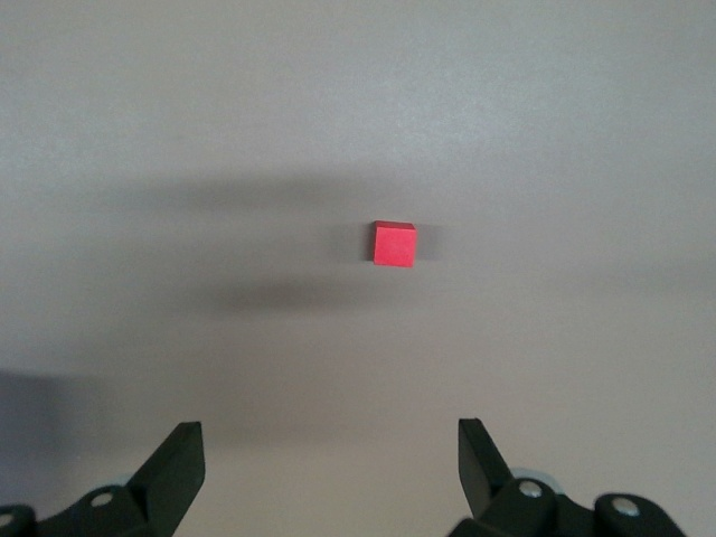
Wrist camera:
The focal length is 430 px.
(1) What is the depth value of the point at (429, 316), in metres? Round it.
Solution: I'd estimate 0.44 metres.
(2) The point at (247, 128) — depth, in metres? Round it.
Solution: Looks like 0.39 metres.
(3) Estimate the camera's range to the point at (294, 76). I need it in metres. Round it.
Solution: Depth: 0.38 metres.
